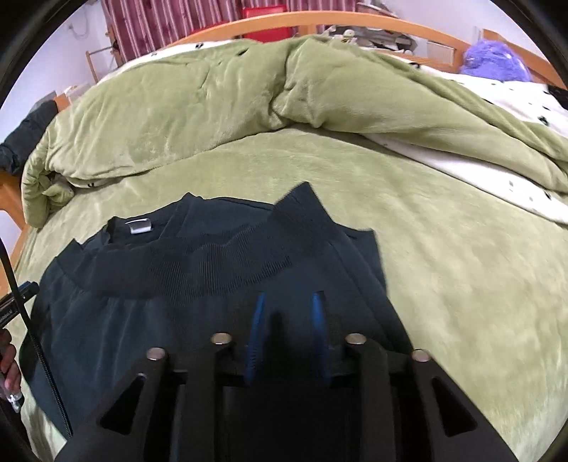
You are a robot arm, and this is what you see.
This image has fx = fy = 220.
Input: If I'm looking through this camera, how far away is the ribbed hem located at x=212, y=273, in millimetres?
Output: From the lens, the ribbed hem located at x=212, y=273 is about 175 millimetres away.
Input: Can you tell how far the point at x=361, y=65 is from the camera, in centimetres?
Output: The distance from the camera to the point at x=361, y=65 is 24.0 centimetres.
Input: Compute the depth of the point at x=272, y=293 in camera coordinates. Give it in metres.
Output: From the viewpoint of this photo, the point at x=272, y=293 is 0.160 metres away.
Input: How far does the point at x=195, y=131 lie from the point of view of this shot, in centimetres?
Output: The distance between the lens and the point at x=195, y=131 is 33.3 centimetres.
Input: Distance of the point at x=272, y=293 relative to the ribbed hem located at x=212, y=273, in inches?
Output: In the real scene, the ribbed hem located at x=212, y=273 and the point at x=272, y=293 are separated by 2.2 inches, point to point.
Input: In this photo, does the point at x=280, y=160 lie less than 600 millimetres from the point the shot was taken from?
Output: yes
